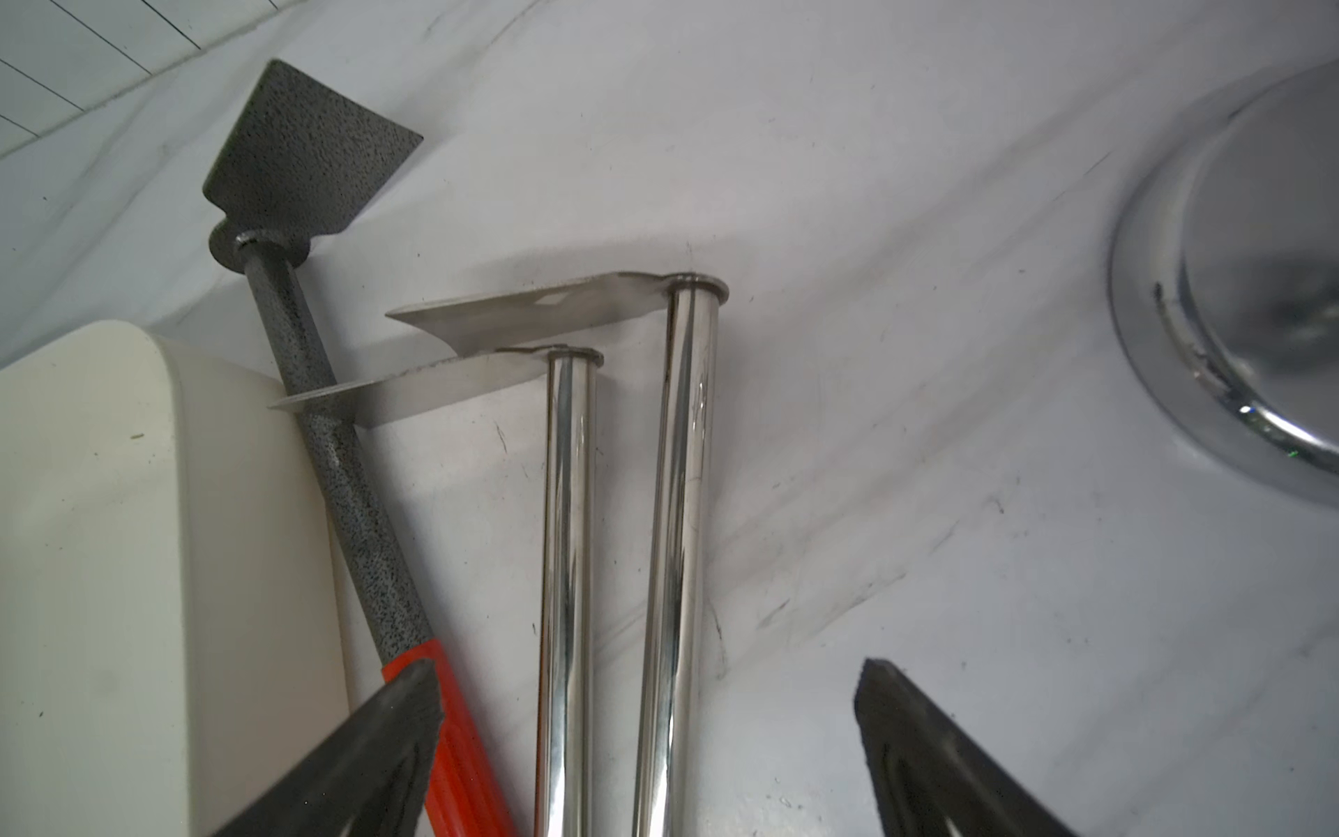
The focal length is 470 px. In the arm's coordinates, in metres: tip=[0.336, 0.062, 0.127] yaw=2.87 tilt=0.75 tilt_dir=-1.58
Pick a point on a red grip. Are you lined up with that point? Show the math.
Red grip: pixel (467, 809)
Going straight down, the gripper lands at: (716, 615)
Error right in the image ≈ -0.101 m
Error up in the image ≈ -0.071 m
Image right, in the arm's axes = (cos(yaw), sin(yaw)) = (cos(2.87), sin(2.87)) = (-0.963, 0.268)
Image up, in the arm's axes = (-sin(yaw), cos(yaw)) = (-0.268, -0.963)
Move = error right * image right + error up * image up = -0.101 * (-0.963, 0.268) + (-0.071) * (-0.268, -0.963) = (0.116, 0.041) m
Target = tip + move = (0.336, 0.062) + (0.116, 0.041) = (0.452, 0.103) m
Distance to move = sqrt(0.116^2 + 0.041^2) = 0.123 m
Lined up (within 0.02 m)? 0.123 >= 0.02, so no
